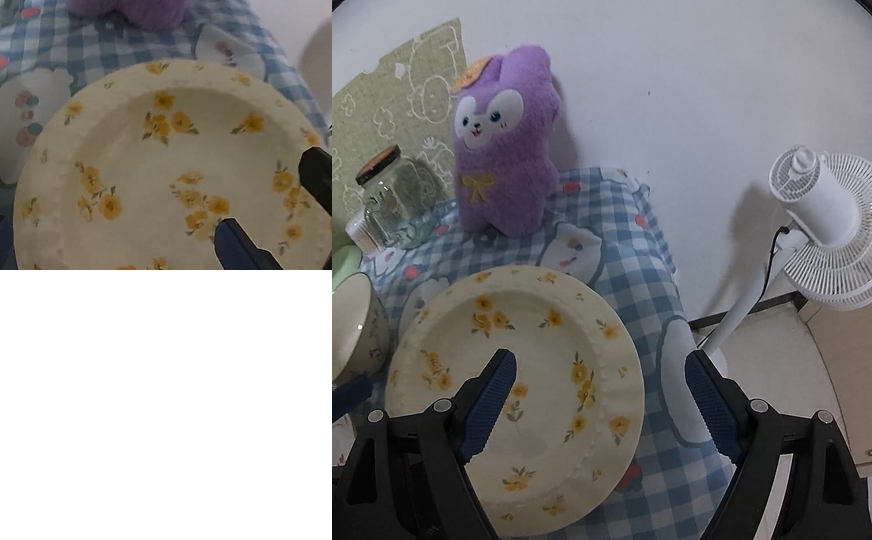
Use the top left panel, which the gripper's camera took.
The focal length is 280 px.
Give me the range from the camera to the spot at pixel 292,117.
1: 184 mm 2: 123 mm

1

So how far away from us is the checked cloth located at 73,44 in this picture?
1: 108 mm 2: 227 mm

2

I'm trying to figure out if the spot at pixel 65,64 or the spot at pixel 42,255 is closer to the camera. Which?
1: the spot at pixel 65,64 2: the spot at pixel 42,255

2

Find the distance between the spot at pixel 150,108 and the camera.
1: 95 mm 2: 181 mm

2

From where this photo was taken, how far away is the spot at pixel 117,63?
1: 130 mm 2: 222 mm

2

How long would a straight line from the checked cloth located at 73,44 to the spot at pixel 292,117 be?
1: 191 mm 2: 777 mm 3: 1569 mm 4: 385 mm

1

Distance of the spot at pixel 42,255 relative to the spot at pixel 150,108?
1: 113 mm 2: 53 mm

1

